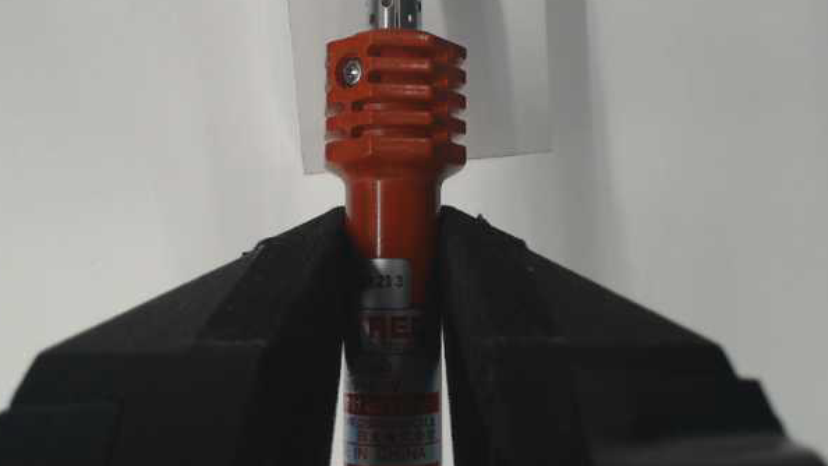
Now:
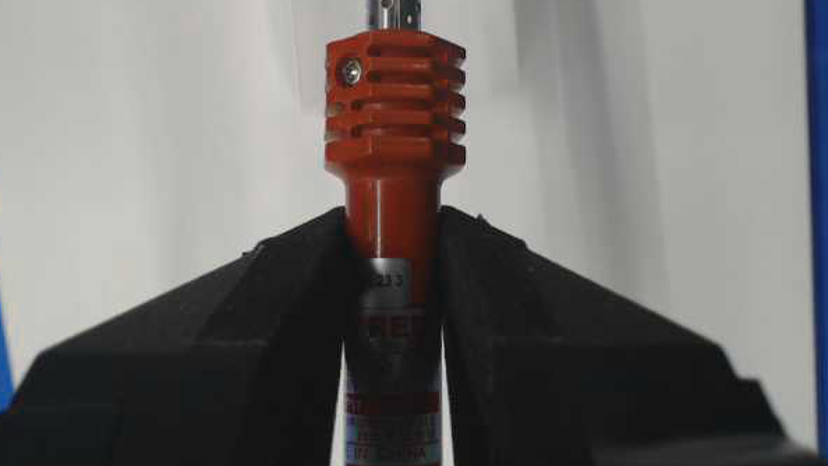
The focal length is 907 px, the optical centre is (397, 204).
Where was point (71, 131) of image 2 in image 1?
[49, 192]
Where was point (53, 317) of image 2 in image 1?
hidden
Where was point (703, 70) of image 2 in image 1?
[758, 119]
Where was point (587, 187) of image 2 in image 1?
[625, 250]
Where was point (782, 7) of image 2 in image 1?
out of view
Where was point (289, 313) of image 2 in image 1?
on the gripper
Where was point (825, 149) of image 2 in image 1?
out of view
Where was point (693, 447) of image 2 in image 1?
on the gripper
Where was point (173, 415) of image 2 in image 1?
on the gripper
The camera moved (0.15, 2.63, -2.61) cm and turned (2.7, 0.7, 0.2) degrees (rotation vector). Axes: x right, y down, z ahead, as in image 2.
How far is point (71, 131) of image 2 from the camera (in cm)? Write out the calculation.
Match in image 1: (49, 192)
Lens distortion: small
With the camera's turn undone = (49, 192) rotated by (-2.7, -0.7, -0.2) degrees = (36, 236)
Parallax in y = 236 - 131 = 105 px
Pixels from centre = 236 - 204 = 32 px
Depth = (focal length * move down - pixels from centre * move ahead) / parallax = (907 * 2.63 - 32 * (-2.61)) / 105 = (2385.41 - (-83.52)) / 105 = 2468.93 / 105 = 23.5 cm
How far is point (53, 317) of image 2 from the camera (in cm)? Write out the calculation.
Match in image 1: hidden, so can't triangulate
Depth ~ 24.1 cm
